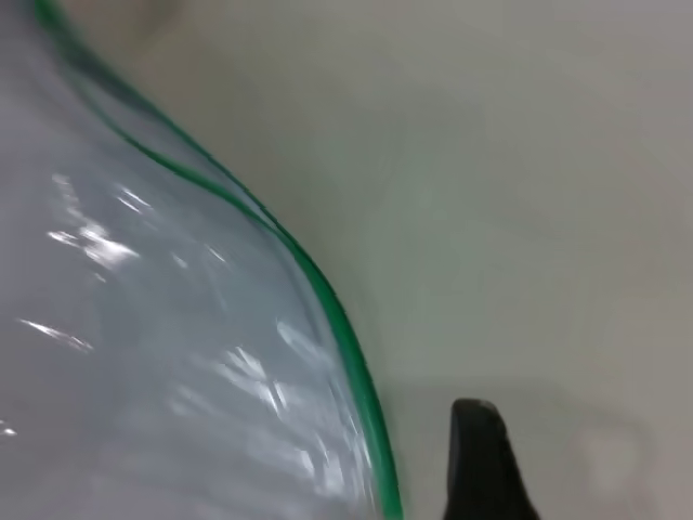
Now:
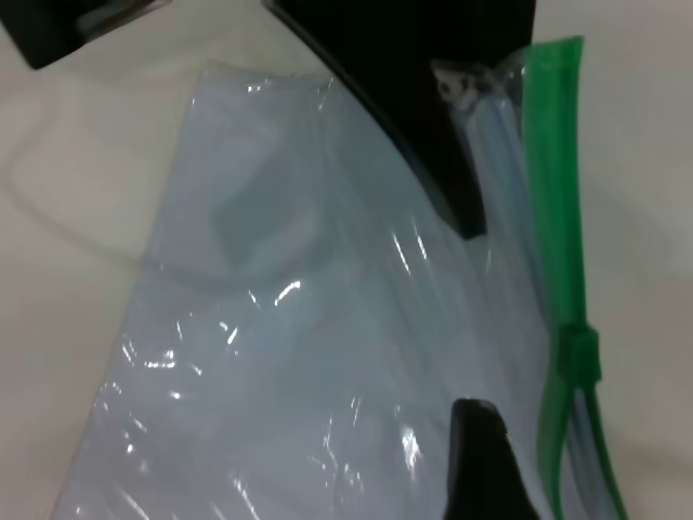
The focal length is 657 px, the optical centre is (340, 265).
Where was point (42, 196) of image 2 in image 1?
out of view
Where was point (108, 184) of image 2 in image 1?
out of view
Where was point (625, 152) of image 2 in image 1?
out of view
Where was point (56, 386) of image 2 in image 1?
out of view
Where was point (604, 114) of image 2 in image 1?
out of view
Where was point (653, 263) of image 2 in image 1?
[368, 72]
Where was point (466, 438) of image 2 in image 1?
on the gripper
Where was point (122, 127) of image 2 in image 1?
out of view
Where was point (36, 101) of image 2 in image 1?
out of view
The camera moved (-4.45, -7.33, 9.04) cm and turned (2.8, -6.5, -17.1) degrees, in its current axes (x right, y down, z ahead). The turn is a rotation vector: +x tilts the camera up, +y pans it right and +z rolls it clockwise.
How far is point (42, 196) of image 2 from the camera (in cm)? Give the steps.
Same point in image 1: out of view, so can't triangulate
Depth by eye ≈ 29.8 cm
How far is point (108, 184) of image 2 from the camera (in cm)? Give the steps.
Same point in image 1: out of view, so can't triangulate
Depth by eye ≈ 29.8 cm
